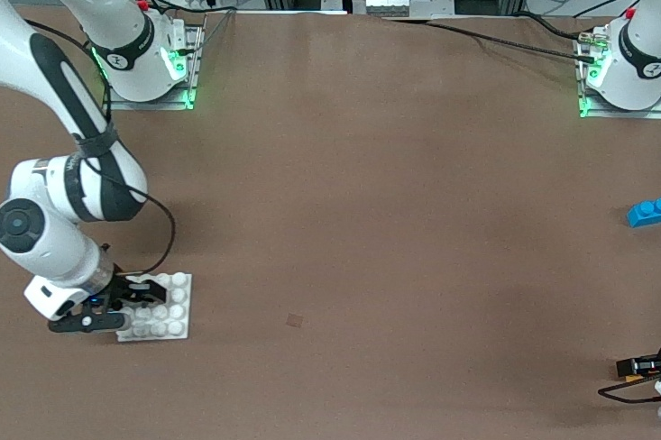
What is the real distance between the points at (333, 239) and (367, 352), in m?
0.242
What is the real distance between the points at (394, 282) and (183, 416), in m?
0.459
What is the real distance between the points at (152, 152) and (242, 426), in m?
0.613
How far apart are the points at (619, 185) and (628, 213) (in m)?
0.074
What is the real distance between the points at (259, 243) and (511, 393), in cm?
56.3
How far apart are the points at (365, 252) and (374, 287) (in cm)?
7.5
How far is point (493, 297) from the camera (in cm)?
112.7
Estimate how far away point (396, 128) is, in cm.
123.6
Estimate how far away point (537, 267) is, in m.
1.147
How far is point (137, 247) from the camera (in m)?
1.164
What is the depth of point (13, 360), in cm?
108.6
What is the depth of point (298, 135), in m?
1.240
